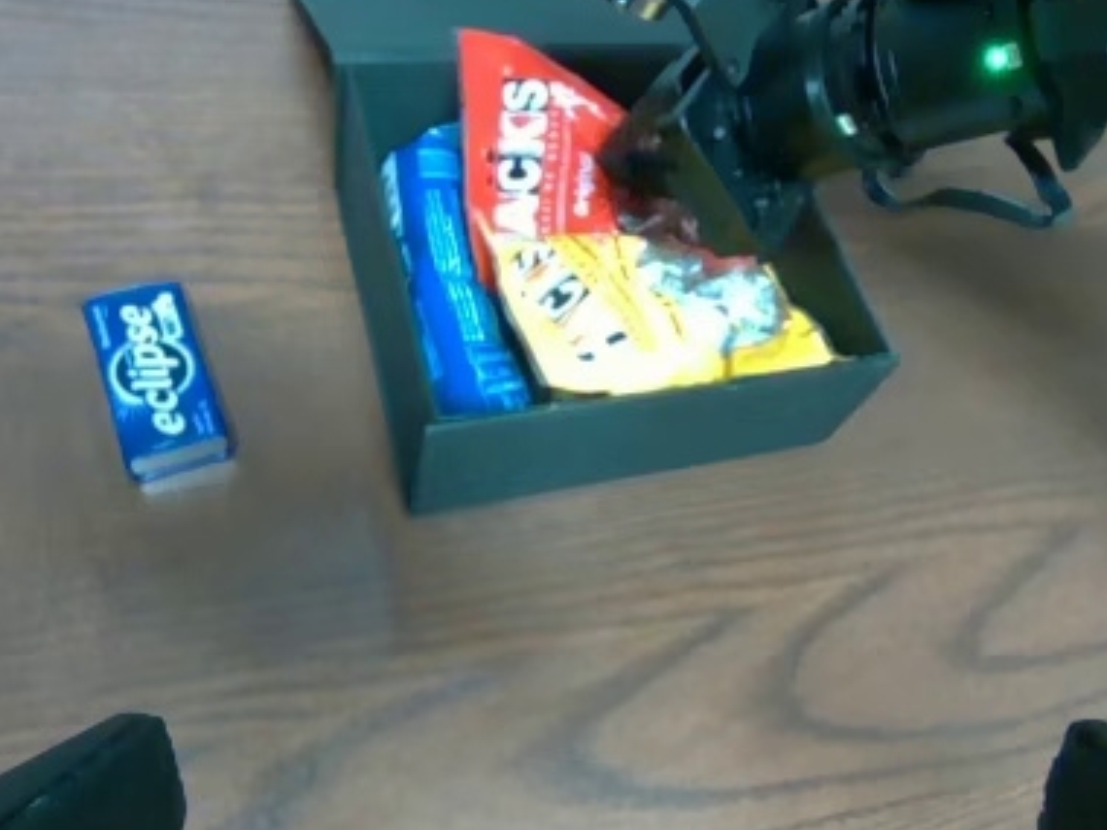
1. Which way does the blue Eclipse gum pack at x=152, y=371 travel if it's shoved outward, away from the photo's middle, right or left?
Left
2. Is a rightward sweep from the image centre the one that risks meeting the blue Eclipse gum pack?
No
